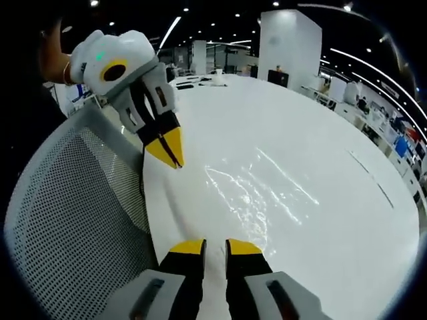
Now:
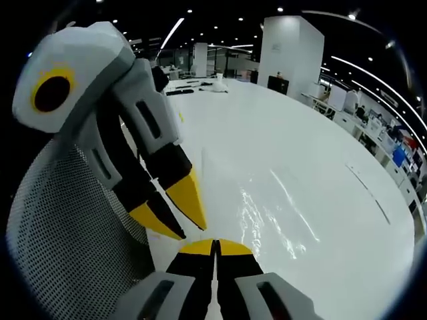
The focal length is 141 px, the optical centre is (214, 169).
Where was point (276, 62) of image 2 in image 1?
[275, 56]
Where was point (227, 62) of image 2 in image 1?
[226, 58]
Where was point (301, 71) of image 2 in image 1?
[300, 64]
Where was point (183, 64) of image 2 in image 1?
[182, 62]
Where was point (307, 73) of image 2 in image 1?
[307, 66]
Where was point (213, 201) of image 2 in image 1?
[212, 183]
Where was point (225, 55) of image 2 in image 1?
[224, 52]
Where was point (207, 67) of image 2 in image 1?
[207, 64]
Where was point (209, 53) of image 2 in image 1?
[208, 50]
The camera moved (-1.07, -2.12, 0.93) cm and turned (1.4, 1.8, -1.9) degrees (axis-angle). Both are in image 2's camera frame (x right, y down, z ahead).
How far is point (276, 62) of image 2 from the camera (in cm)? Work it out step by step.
In image 1: (275, 56)
Lens distortion: too large to triangulate
Depth by eye: about 184.5 cm
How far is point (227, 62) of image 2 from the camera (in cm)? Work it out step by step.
In image 1: (226, 58)
Lens distortion: too large to triangulate
Depth by eye: about 415.6 cm
